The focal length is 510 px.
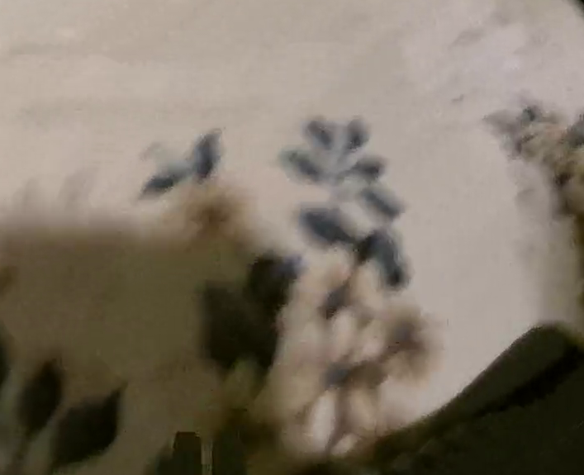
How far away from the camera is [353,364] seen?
0.629 feet

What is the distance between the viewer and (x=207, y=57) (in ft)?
0.74

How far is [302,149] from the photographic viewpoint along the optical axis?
224mm

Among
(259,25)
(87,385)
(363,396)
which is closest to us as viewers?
(87,385)

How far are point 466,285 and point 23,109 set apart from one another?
209 millimetres

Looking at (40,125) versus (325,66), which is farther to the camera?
(325,66)

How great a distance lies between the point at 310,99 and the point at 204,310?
12.0 centimetres

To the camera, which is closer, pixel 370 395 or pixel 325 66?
pixel 370 395

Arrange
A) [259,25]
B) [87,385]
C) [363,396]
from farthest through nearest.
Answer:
[259,25], [363,396], [87,385]

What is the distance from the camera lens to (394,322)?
0.682 ft

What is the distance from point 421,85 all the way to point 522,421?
189 millimetres

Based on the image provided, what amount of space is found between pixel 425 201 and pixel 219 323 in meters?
0.12

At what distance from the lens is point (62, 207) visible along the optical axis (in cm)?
16.8

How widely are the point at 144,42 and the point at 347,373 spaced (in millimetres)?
168

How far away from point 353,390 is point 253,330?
46 millimetres

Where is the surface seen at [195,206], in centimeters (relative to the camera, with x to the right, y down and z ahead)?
(-3.6, -1.2, 19.0)

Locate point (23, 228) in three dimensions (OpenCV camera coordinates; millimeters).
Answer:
(-92, -5, 159)

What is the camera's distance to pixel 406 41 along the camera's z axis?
299 millimetres

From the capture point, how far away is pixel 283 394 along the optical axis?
17.5 centimetres

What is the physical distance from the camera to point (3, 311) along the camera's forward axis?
144 mm

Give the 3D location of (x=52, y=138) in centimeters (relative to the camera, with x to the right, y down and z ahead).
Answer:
(-8.9, -4.0, 17.7)

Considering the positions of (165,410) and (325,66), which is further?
(325,66)

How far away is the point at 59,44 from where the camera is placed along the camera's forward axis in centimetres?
19.6
